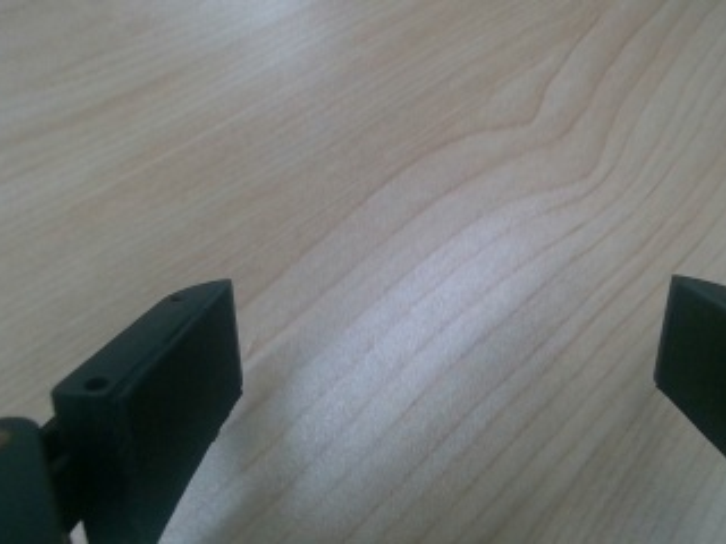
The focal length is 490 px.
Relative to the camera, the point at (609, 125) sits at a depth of 14.7 centimetres.
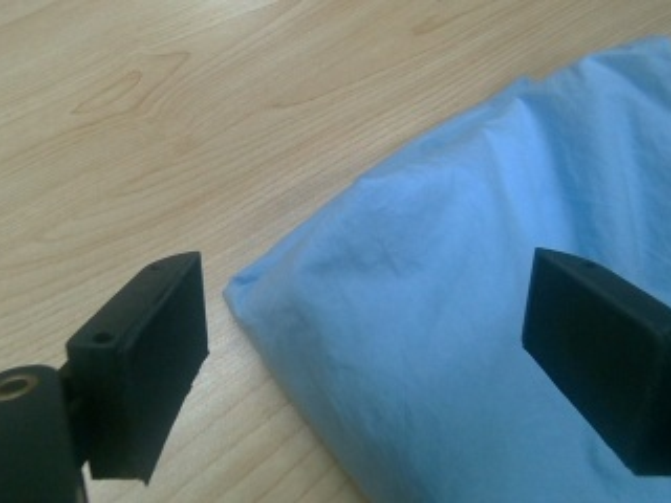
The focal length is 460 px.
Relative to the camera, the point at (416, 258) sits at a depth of 14.9 centimetres.
